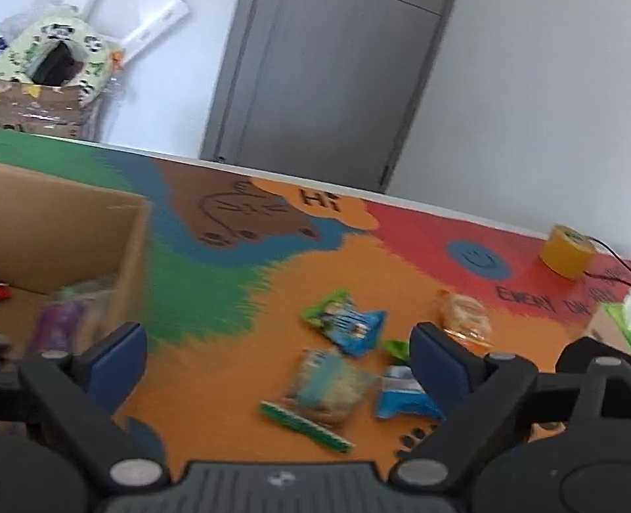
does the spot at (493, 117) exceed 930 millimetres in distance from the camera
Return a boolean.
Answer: true
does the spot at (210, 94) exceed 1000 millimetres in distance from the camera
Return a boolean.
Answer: true
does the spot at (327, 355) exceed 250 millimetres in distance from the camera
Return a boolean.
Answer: true
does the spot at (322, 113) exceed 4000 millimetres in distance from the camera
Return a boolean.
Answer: false
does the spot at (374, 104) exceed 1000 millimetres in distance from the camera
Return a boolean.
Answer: true
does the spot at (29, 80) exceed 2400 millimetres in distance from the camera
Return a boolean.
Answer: false
